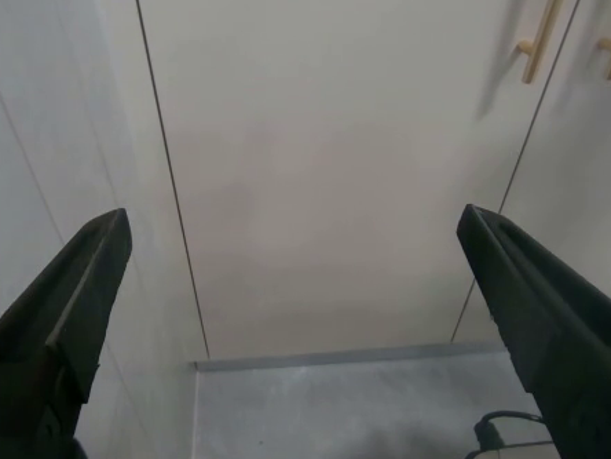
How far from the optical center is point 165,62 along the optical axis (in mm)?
375

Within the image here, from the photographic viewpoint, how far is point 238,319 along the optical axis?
62.9 cm

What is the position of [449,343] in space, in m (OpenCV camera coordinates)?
(0.235, 0.189, 0.752)

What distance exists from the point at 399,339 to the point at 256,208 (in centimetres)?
36.5

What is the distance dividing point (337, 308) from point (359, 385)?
0.665 ft

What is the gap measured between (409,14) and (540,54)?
0.434 feet

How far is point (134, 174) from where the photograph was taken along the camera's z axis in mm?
406

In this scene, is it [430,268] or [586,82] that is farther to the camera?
[430,268]

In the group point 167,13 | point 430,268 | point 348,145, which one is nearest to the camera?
point 167,13

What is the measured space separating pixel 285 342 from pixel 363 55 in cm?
44.0

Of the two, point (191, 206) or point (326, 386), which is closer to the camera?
point (191, 206)

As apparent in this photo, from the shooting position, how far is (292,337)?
67.8cm

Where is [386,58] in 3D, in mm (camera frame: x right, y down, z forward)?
(71, -153, 413)

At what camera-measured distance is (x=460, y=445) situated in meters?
0.706

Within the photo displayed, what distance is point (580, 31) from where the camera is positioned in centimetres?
43.0

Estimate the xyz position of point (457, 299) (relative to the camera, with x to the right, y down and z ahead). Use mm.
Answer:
(222, 105, 677)

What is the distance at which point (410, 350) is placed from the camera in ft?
2.617

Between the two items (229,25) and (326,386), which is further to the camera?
(326,386)

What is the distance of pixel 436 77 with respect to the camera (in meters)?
0.434

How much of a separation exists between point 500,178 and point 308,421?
1.538 feet

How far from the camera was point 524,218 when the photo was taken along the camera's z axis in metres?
0.584

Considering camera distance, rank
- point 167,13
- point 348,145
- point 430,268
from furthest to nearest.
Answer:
point 430,268, point 348,145, point 167,13

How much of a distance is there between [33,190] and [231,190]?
26.8 centimetres
